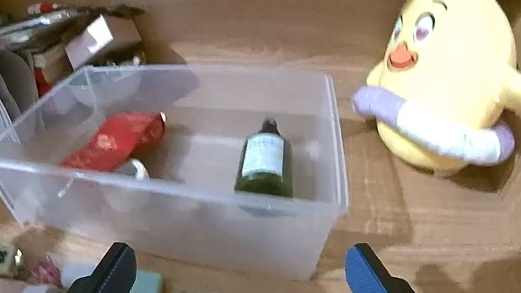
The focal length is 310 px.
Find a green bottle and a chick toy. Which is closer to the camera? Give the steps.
Green bottle: at (264, 164), depth ≈ 21.1 cm
Chick toy: at (446, 77), depth ≈ 18.6 cm
Comparison: 18.6 < 21.1
Answer: chick toy
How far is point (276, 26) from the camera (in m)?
0.34
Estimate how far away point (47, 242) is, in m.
0.21
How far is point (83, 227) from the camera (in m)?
0.21
